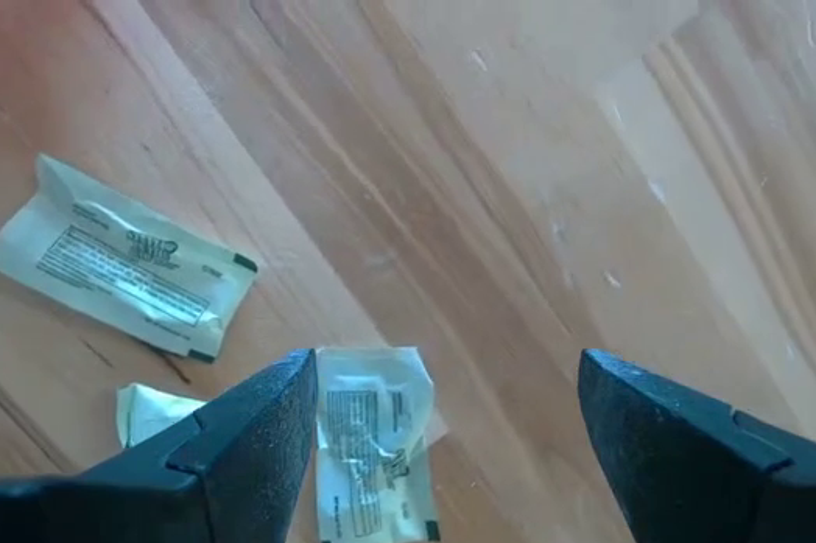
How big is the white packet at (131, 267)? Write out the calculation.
True size ≈ 6.2 cm
Edges: (18, 211), (231, 317)
Size in pixels = √((231 - 18)² + (317 - 211)²) = 238 px
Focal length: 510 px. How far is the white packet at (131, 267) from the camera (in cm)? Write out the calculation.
Depth = focal length × true size / size in pixels = 510 × 6.2 / 238 = 13.3 cm
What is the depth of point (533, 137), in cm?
14.4
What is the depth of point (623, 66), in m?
0.144
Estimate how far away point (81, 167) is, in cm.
13.5
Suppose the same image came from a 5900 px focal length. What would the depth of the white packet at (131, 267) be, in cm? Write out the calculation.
Depth = focal length × true size / size in pixels = 5900 × 6.2 / 238 = 153.7 cm
